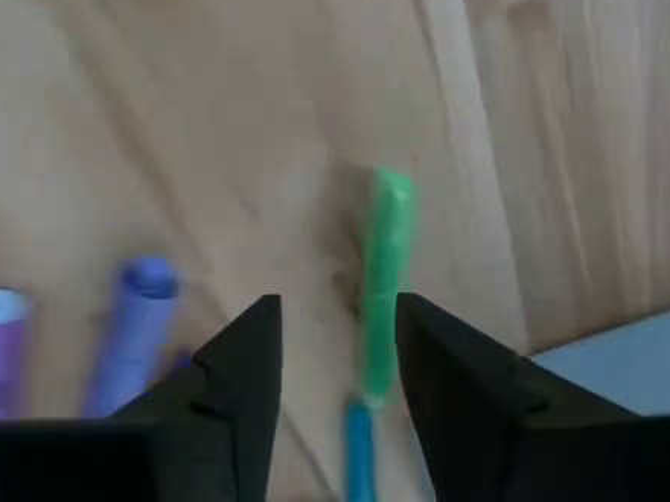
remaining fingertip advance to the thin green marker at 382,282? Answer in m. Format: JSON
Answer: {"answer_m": 0.040}
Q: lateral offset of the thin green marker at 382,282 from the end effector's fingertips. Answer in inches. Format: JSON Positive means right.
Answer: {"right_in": 0.6}
